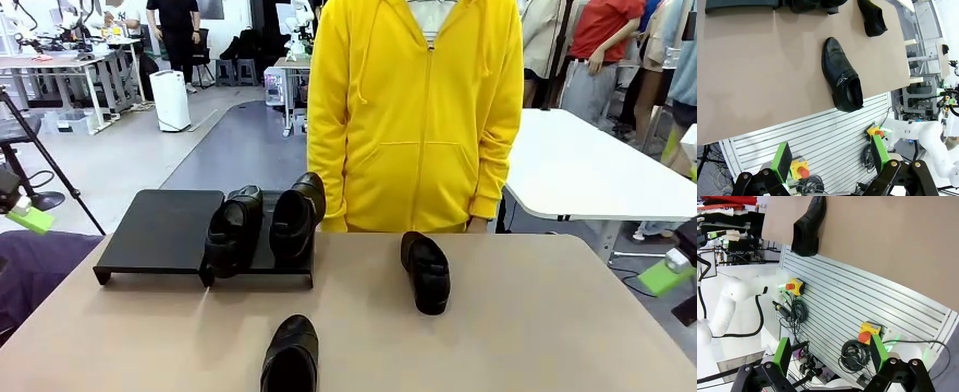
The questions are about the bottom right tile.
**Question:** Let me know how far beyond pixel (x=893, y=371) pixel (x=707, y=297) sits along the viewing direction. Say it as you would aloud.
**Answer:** seventy-four centimetres

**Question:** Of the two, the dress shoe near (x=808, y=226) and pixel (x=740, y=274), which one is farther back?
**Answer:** pixel (x=740, y=274)

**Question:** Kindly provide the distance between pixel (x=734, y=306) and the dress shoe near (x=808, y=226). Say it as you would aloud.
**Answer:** fifty-seven centimetres

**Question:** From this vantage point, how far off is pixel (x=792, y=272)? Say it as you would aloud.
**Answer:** ninety-one centimetres

